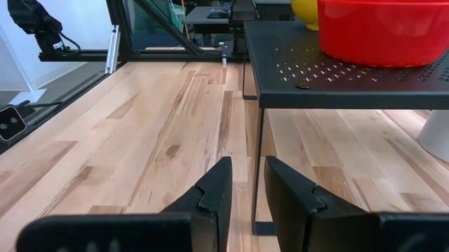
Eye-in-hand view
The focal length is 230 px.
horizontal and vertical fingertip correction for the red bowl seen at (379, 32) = Right by 10.7 cm, up by 6.3 cm.
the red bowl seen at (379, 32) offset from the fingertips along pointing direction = 9.4 cm.
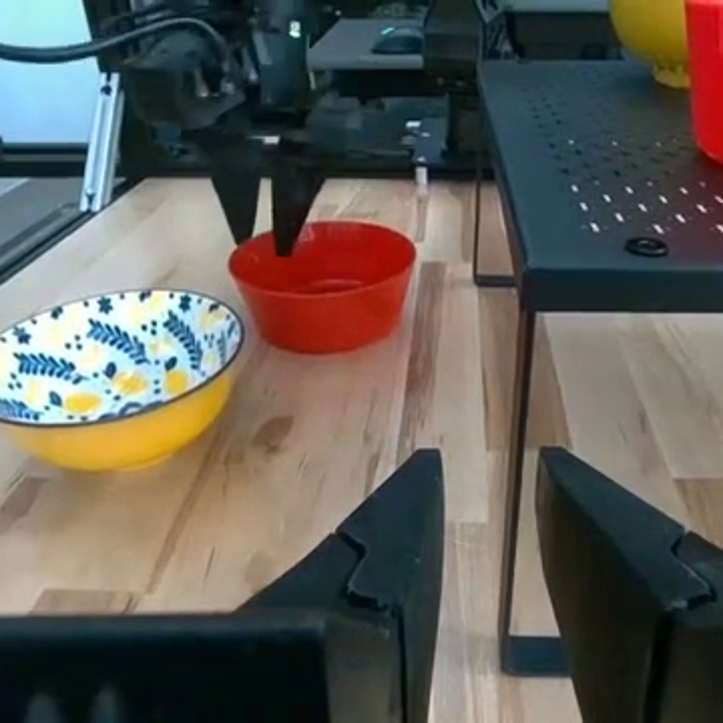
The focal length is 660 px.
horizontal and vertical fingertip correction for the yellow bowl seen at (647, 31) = Right by 9.9 cm, up by 9.9 cm.
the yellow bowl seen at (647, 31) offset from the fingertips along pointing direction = 27.2 cm.
